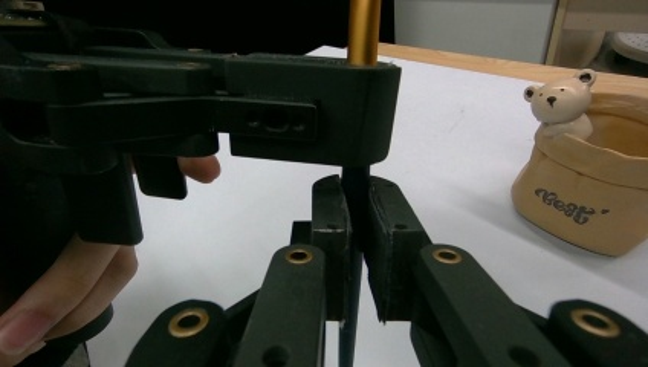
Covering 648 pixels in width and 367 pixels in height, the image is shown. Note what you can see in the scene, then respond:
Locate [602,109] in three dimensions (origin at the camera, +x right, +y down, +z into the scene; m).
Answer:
(0.181, -0.048, 0.214)

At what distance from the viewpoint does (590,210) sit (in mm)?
192

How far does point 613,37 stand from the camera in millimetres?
1507

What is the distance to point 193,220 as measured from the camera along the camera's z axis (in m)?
0.316

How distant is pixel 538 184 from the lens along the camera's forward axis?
0.214 metres

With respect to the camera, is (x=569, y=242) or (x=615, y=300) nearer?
(x=615, y=300)

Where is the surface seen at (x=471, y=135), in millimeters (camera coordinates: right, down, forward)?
(150, -48, 334)

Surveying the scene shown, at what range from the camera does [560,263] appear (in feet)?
0.690

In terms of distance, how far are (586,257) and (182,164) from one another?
0.243 metres

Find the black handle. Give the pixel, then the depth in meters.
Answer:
[352, 179], 0.091 meters

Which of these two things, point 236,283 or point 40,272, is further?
point 236,283

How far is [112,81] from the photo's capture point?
0.291 feet

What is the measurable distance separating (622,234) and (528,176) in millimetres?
59

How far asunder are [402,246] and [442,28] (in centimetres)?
163.2

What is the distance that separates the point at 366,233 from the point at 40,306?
0.385ft

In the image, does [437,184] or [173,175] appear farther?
[437,184]

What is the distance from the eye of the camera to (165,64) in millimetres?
90

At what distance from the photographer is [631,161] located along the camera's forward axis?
166mm
